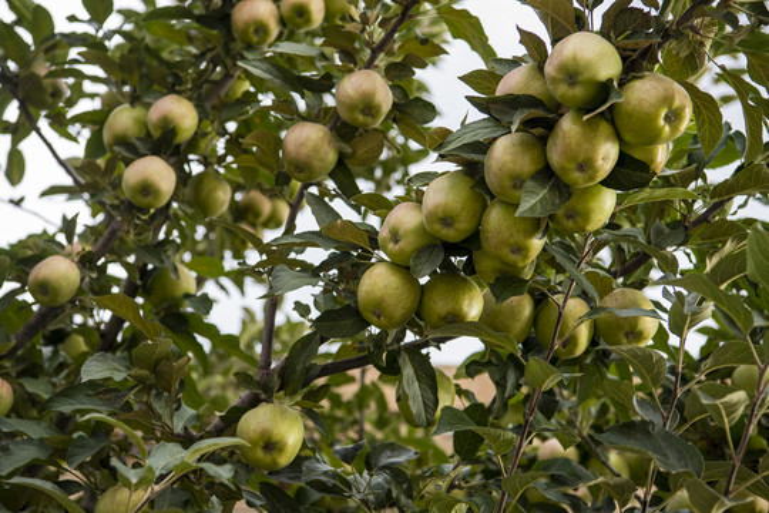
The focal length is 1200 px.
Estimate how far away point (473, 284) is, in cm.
129.6
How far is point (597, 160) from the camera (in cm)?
112.5
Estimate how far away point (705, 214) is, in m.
1.494
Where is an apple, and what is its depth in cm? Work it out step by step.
Location: (581, 70)
Endpoints: (558, 100), (605, 40)
Span in pixels = √((605 - 558)² + (100 - 40)²) = 76 px
Actual span ≈ 7.1 cm
Depth = focal length × actual span / span in pixels = 1200 × 7.1 / 76 = 112.1 cm
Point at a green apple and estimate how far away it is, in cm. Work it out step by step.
Location: (651, 110)
Endpoints: (614, 124), (688, 96)
Span in pixels = √((688 - 614)² + (124 - 96)²) = 79 px
Actual span ≈ 7.4 cm
Depth = focal length × actual span / span in pixels = 1200 × 7.4 / 79 = 112.4 cm
